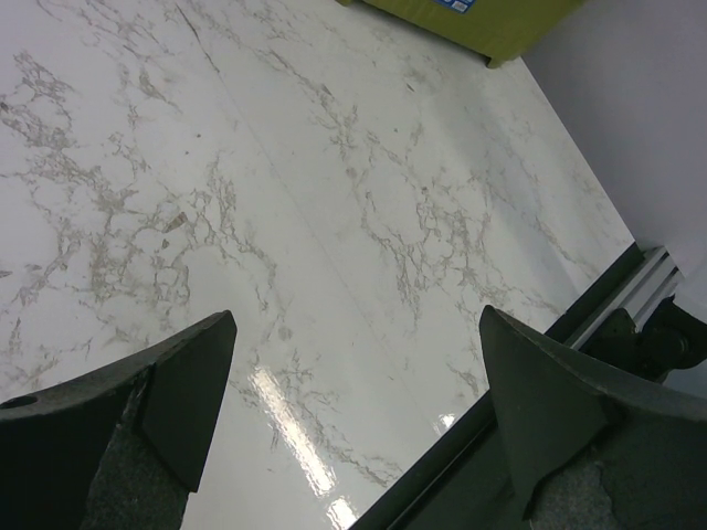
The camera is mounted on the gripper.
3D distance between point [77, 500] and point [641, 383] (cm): 10.4
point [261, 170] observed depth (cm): 42.6
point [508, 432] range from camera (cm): 12.3
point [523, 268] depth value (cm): 55.6
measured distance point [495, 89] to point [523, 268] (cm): 28.7
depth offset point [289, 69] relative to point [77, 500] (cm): 41.2
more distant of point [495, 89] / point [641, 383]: point [495, 89]
